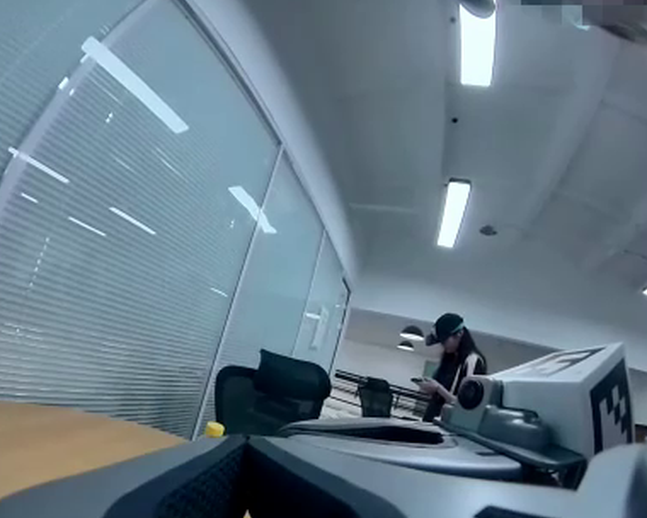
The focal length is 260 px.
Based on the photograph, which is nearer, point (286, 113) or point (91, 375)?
point (91, 375)

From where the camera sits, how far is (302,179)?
79.09 inches

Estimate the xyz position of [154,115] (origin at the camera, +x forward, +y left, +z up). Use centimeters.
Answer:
(76.7, 56.2, 55.7)

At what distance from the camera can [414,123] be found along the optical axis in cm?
257.8

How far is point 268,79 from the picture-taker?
1468 millimetres

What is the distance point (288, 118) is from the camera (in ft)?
5.747

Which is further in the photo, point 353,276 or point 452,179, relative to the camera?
point 353,276

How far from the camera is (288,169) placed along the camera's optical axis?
1.822 metres

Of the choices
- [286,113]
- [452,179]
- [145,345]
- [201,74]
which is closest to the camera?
[145,345]

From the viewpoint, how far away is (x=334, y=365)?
13.176ft

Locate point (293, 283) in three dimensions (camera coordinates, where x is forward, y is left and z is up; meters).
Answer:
(2.062, 0.233, -0.194)

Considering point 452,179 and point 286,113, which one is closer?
point 286,113

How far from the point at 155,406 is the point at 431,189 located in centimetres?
356.0

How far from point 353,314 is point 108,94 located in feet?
14.845

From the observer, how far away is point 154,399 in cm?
78.7

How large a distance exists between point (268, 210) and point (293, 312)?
0.918 meters

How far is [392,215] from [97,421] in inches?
158.47

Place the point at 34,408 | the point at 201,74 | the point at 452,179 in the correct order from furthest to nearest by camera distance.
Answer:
the point at 452,179
the point at 201,74
the point at 34,408

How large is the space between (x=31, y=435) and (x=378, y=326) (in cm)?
519.6

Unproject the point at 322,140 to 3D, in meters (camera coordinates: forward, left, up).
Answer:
(2.423, -0.027, 1.100)

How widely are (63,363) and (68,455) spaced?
1.113ft

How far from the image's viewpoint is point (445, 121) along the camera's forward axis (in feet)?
8.125

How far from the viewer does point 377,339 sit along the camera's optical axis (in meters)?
5.609
